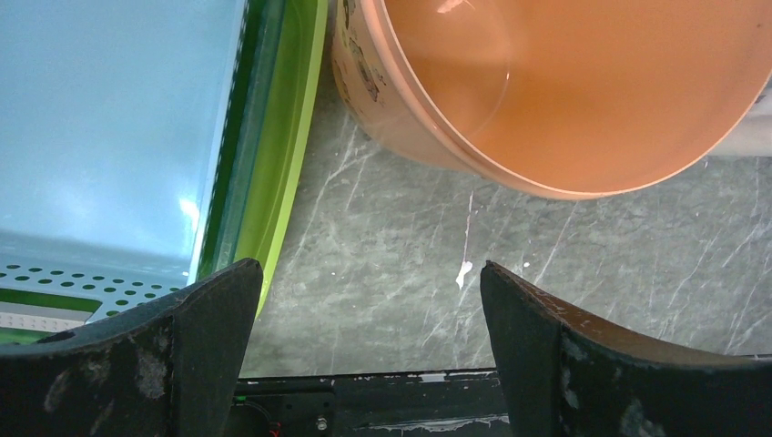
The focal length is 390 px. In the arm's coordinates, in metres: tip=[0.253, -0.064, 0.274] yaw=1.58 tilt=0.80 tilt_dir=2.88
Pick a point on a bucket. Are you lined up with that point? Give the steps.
Bucket: pixel (569, 99)
Spot straight below the gripper: (310, 206)
Gap right in the image ≈ 0.207 m
Gap up in the image ≈ 0.099 m
Image right, in the arm's axes = (cos(yaw), sin(yaw)) = (cos(1.58), sin(1.58)) = (-0.009, 1.000)
Image up, in the arm's axes = (-sin(yaw), cos(yaw)) = (-1.000, -0.009)
Move = gap right × image right + gap up × image up = 0.207 × (-0.009, 1.000) + 0.099 × (-1.000, -0.009) = (-0.101, 0.206) m
New position = tip + move = (0.253, -0.064) + (-0.101, 0.206) = (0.152, 0.142) m
Distance to move = √((-0.101)² + 0.206²) = 0.229 m
Lined up (within 0.02 m)? 0.229 ≥ 0.02, so no
